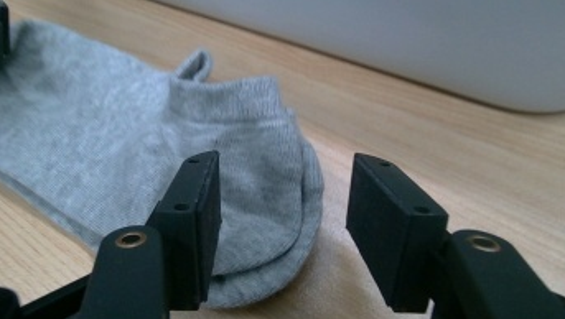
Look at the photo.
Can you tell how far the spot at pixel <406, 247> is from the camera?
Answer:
3 in
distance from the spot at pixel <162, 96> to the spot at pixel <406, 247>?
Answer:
5 in
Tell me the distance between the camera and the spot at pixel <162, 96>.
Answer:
6 in
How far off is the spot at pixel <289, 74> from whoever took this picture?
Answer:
7 in
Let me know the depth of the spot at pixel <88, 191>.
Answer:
5 in
